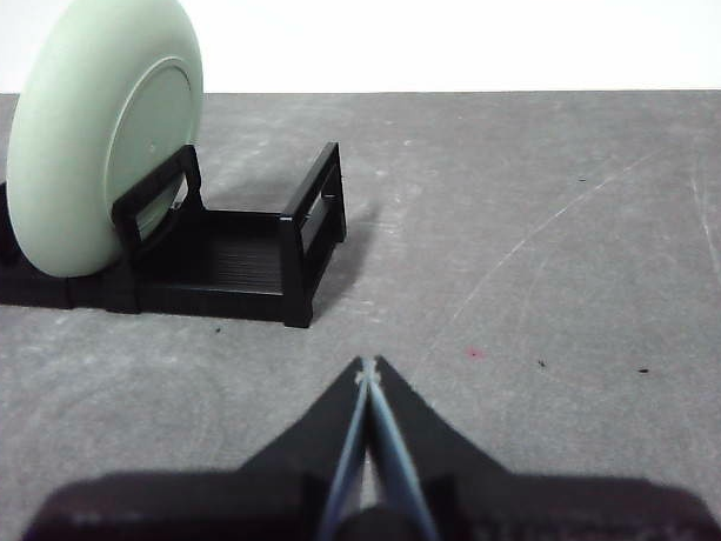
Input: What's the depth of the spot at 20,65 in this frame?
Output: About 0.826 m
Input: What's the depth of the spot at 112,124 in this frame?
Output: About 0.288 m
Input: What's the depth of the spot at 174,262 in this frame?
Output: About 0.393 m
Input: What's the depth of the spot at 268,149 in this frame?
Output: About 0.588 m
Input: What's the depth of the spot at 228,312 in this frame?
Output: About 0.345 m
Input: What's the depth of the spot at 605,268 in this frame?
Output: About 0.365 m
